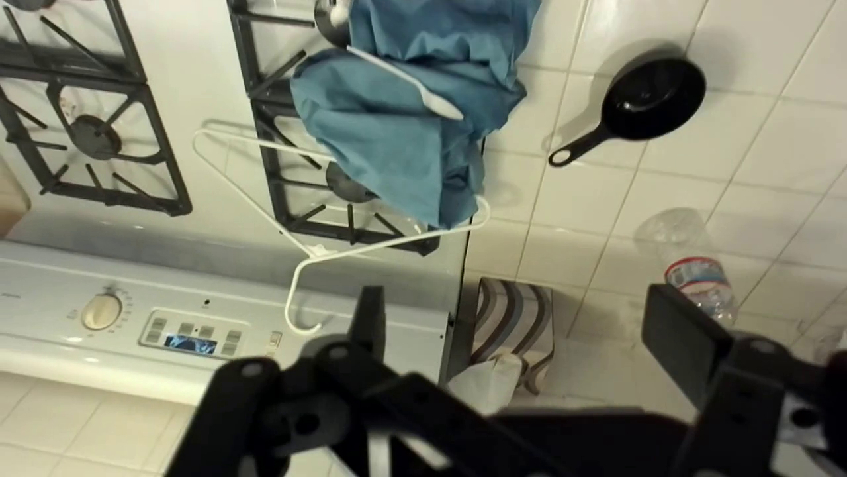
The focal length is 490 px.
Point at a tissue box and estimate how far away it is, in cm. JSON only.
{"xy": [513, 330], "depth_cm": 69.4}
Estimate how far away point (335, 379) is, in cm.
10.6
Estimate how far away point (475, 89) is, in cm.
51.1
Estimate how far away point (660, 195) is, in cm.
62.0
